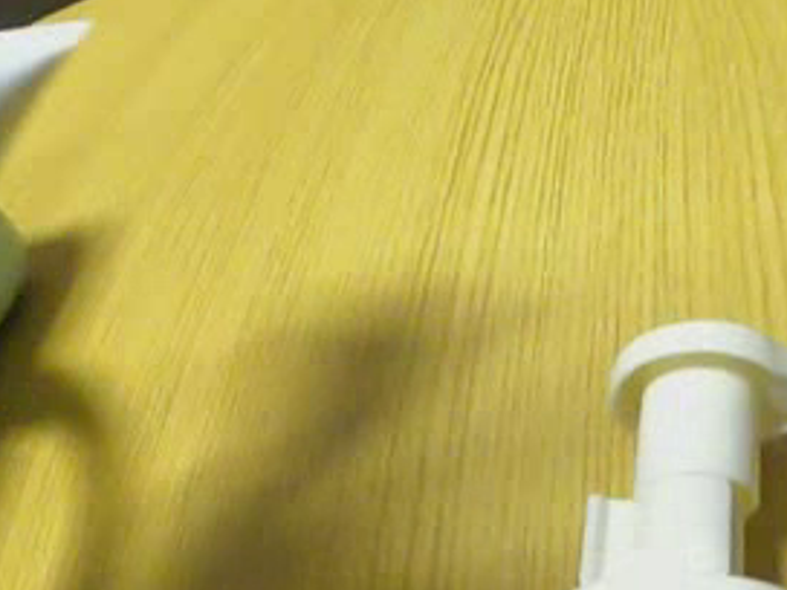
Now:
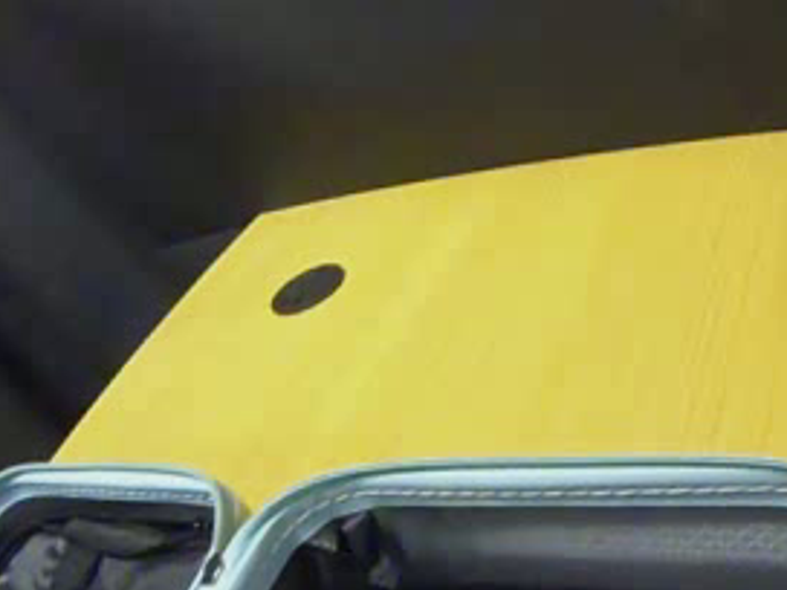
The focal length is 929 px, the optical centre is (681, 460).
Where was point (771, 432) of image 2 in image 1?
[70, 165]
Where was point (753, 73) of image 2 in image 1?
out of view
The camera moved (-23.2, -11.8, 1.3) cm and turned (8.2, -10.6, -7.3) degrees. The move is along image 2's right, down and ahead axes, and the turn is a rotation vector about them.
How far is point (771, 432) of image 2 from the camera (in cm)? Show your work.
Same point in image 1: (70, 165)
Lens distortion: too large to triangulate
Depth by eye ≈ 39.3 cm
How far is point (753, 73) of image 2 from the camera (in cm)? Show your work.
Same point in image 1: out of view, so can't triangulate
Depth by eye ≈ 56.2 cm
